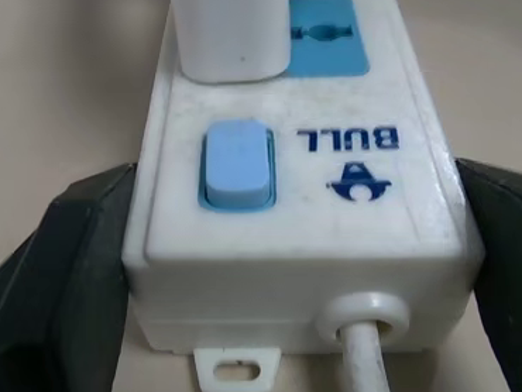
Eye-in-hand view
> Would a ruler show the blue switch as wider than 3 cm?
Nope
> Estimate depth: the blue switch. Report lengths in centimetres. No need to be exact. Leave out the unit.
9
